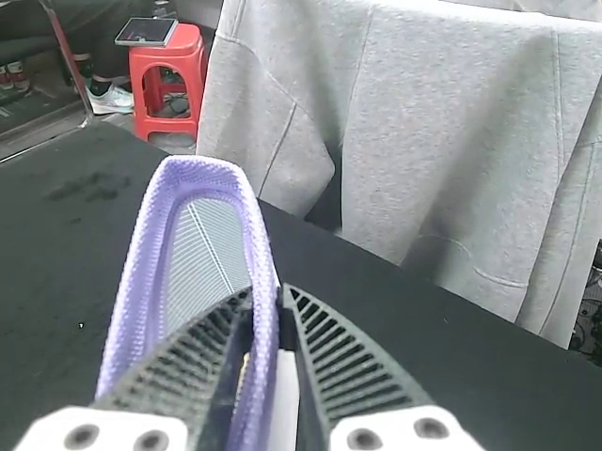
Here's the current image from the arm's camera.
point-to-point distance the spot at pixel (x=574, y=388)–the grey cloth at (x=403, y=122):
34.0 cm
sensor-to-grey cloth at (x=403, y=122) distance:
51.5 cm
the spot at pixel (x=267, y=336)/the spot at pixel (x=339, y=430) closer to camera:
the spot at pixel (x=339, y=430)
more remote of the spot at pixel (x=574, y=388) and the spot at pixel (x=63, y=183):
the spot at pixel (x=63, y=183)
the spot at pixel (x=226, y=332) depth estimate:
11.6 cm
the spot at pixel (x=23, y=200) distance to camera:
59.9 cm
